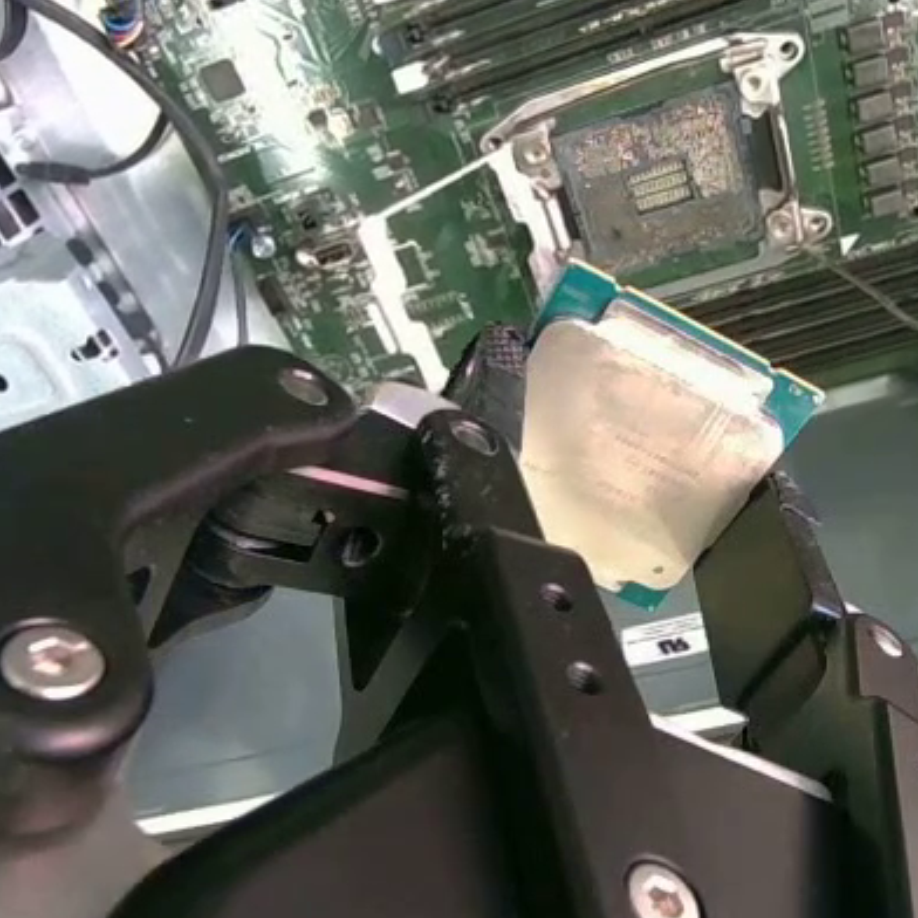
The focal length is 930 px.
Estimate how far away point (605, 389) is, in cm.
13.6
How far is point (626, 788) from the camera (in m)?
0.070
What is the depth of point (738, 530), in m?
0.149
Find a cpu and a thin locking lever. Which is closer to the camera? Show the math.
Cpu: pixel (649, 427), depth ≈ 13.9 cm
Thin locking lever: pixel (909, 317), depth ≈ 32.2 cm
Comparison: 13.9 < 32.2
Answer: cpu
